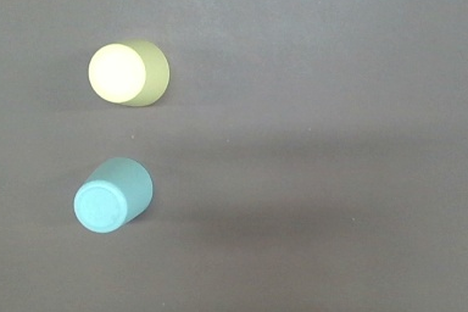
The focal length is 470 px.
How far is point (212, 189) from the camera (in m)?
0.558
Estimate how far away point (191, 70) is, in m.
0.535
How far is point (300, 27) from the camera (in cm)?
51.9
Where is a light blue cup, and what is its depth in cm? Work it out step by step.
Pixel: (116, 194)
Edges: (91, 173), (134, 217)
Apparent size = √((134 - 91)² + (217 - 173)²) = 62 px
Real size ≈ 6.4 cm
Depth = focal length · real size / apparent size = 470 · 6.4 / 62 = 48.5 cm
